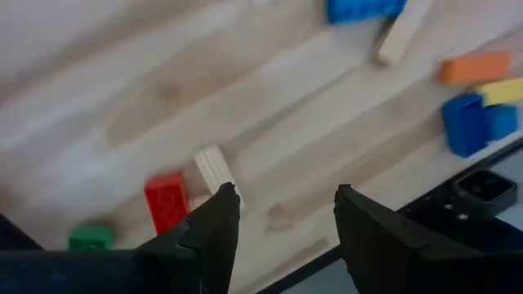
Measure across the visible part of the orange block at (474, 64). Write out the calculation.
True span ≈ 2.9 cm
Edge pixels: (473, 54), (477, 81)
Span in the image = sqrt((477 - 473)^2 + (81 - 54)^2) = 27 px
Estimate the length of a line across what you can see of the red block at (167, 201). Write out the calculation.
True span ≈ 3.4 cm
Edge pixels: (149, 207), (186, 196)
Span in the image = sqrt((186 - 149)^2 + (207 - 196)^2) = 39 px
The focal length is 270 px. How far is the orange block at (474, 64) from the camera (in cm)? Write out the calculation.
Depth = focal length * true span / span in the image = 270 * 2.9 / 27 = 29.0 cm
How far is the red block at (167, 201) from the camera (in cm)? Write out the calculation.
Depth = focal length * true span / span in the image = 270 * 3.4 / 39 = 23.5 cm
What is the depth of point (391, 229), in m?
0.07
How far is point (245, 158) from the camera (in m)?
0.26
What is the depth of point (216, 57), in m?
0.23
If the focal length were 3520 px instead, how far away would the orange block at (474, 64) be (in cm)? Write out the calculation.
Depth = focal length * true span / span in the image = 3520 * 2.9 / 27 = 378.1 cm
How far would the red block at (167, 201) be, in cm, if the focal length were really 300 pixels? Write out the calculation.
Depth = focal length * true span / span in the image = 300 * 3.4 / 39 = 26.2 cm
